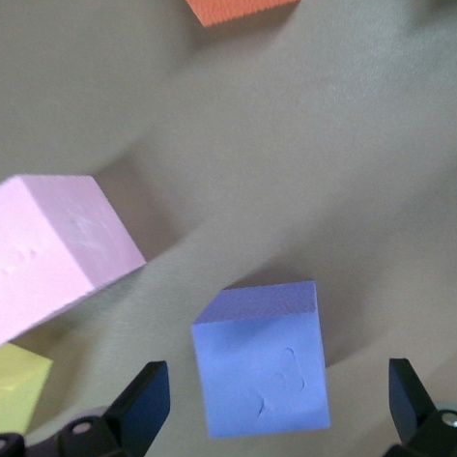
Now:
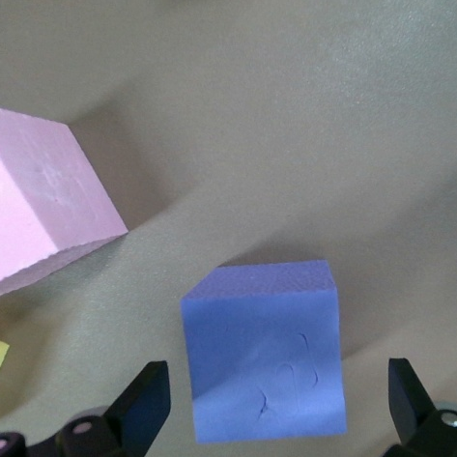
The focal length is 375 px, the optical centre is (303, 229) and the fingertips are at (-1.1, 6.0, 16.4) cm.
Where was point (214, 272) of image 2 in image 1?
[219, 295]
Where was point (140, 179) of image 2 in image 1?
[154, 218]
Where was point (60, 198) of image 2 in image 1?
[91, 243]
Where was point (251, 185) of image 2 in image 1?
[248, 219]
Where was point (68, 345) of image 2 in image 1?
[100, 359]
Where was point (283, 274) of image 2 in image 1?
[276, 297]
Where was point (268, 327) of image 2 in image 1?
[262, 343]
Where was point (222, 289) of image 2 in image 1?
[225, 313]
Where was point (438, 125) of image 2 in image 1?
[405, 161]
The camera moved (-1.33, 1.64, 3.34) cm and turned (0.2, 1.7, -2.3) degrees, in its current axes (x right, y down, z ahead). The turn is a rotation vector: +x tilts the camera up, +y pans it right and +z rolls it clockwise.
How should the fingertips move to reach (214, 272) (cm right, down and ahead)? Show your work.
Match in image 1: (219, 295)
Lens distortion: small
Corrected for the turn = (219, 295) rotated by (-0.2, -1.7, 2.3) degrees = (205, 293)
Parallax in y = 293 - 272 = 21 px
Pixels from centre = 293 - 229 = 64 px
Depth = (focal length * move down - pixels from centre * move ahead) / parallax = (375 * 1.64 - 64 * 3.34) / 21 = (615 - 213.76) / 21 = 401.24 / 21 = 19.1 cm
Right of the camera = (x - centre x) * depth / focal length = (214 - 303) * 19.1 / 375 = -4.5 cm
Down from the camera = (y - centre y) * depth / focal length = (272 - 229) * 19.1 / 375 = 2.2 cm
From the fingertips = (right, down, depth) - fingertips = (-4.5, 2.2, 19.1) - (-1.1, 6.0, 16.4) = (-3.4, -3.8, 2.7) cm
Would closing now pinch that exact spot? no
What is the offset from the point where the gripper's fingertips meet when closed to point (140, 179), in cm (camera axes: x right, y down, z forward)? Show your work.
Match in image 1: (154, 218)
Lens distortion: small
Corrected for the turn = (154, 218) rotated by (-0.2, -1.7, 2.3) degrees = (142, 213)
Parallax in y = 213 - 179 = 34 px
Pixels from centre = 213 - 229 = -16 px
Depth = (focal length * move down - pixels from centre * move ahead) / parallax = (375 * 1.64 - (-16) * 3.34) / 34 = (615 - (-53.44)) / 34 = 668.44 / 34 = 19.7 cm
Right of the camera = (x - centre x) * depth / focal length = (140 - 303) * 19.7 / 375 = -8.6 cm
Down from the camera = (y - centre y) * depth / focal length = (179 - 229) * 19.7 / 375 = -2.6 cm
From the fingertips = (right, down, depth) - fingertips = (-8.6, -2.6, 19.7) - (-1.1, 6.0, 16.4) = (-7.5, -8.6, 3.3) cm
Would closing now pinch that exact spot? no
